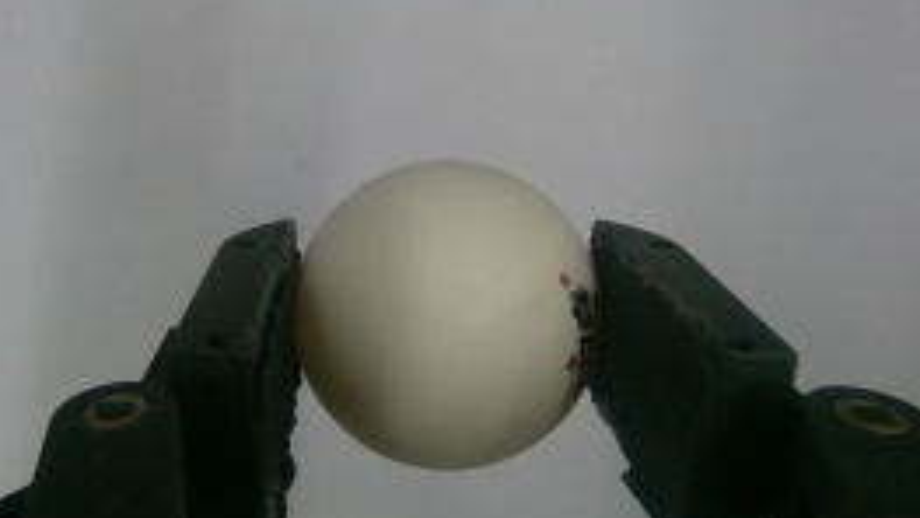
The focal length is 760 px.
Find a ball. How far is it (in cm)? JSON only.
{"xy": [442, 316], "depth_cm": 7.8}
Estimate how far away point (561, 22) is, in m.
0.303
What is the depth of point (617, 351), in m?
0.082
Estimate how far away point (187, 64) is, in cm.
32.4
